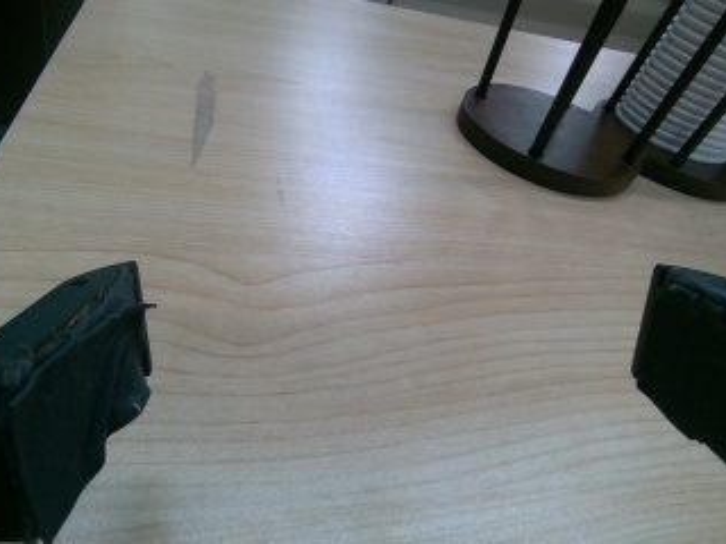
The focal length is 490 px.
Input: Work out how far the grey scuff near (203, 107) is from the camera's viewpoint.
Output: 9.3 inches
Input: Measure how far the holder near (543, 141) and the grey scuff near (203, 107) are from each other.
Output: 6.8 inches
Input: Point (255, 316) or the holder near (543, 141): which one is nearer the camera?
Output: Point (255, 316)
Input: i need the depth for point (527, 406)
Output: 6.1 inches
